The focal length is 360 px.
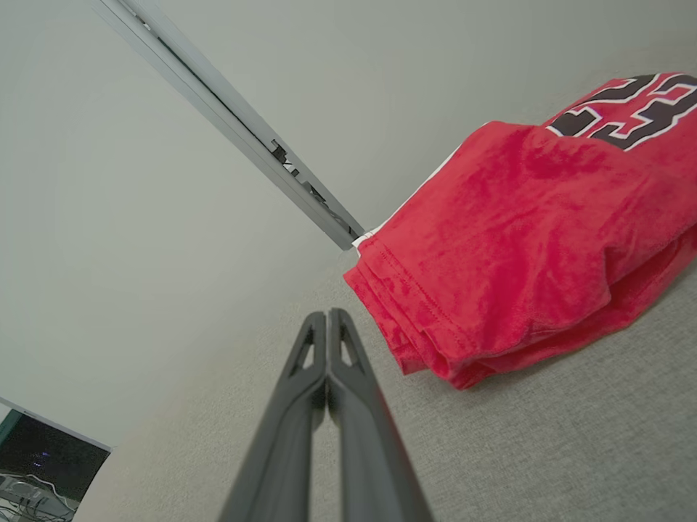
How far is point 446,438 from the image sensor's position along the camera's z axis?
200mm

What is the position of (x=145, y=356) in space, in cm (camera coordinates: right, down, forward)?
(-52.4, 24.5, 87.2)

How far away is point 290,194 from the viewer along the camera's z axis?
0.73 meters

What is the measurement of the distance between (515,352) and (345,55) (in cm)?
60.0

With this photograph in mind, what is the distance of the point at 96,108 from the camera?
61.1 centimetres

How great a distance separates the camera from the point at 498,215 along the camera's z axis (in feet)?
0.73

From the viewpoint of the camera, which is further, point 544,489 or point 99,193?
point 99,193

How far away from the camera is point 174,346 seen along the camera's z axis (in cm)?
86.9

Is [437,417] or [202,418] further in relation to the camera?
[202,418]

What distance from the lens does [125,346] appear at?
850mm

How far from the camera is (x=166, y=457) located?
415 millimetres

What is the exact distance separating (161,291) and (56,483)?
4.126 ft

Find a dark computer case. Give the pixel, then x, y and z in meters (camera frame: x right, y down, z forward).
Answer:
(40,456), at (-1.311, 0.829, 1.341)

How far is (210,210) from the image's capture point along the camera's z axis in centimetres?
72.0

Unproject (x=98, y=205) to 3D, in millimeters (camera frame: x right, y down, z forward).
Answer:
(-498, -112, 686)

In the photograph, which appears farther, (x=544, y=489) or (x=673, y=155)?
(x=673, y=155)

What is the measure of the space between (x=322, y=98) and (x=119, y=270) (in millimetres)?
561

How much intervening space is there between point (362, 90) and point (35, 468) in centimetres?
183.8
